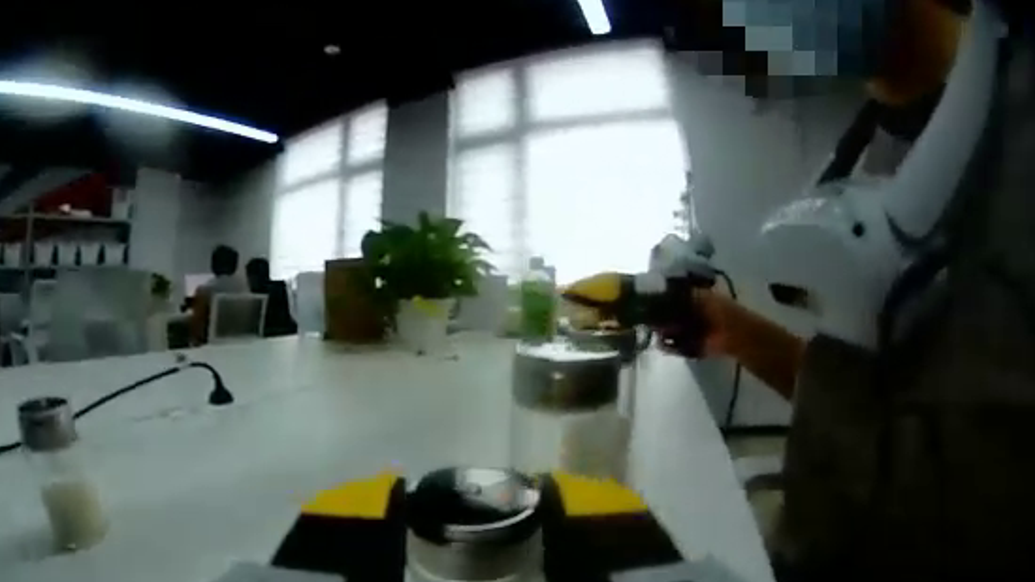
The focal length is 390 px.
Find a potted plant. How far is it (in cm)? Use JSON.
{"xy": [422, 266], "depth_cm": 105.1}
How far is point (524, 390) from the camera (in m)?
0.19
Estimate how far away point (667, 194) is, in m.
2.24
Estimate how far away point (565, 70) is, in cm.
250.4
